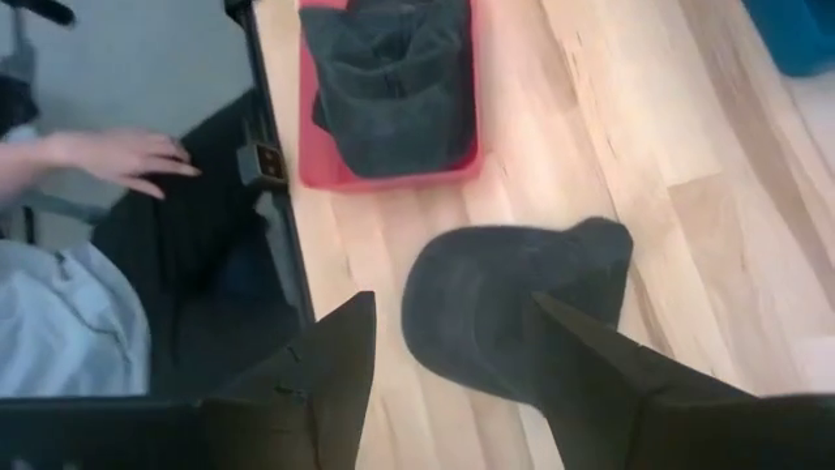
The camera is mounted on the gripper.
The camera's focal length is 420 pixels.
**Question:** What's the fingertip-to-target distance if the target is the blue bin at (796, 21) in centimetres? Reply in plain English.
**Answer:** The blue bin at (796, 21) is 39.5 cm away.

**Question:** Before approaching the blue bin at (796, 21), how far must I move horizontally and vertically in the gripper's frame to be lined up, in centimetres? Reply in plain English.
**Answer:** Move the gripper 28.0 cm right and 9.7 cm up.

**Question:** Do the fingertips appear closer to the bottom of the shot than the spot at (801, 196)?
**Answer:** Yes.

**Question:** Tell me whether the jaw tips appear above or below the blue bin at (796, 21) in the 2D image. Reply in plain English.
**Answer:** The jaw tips appear below the blue bin at (796, 21) in the 2D image.

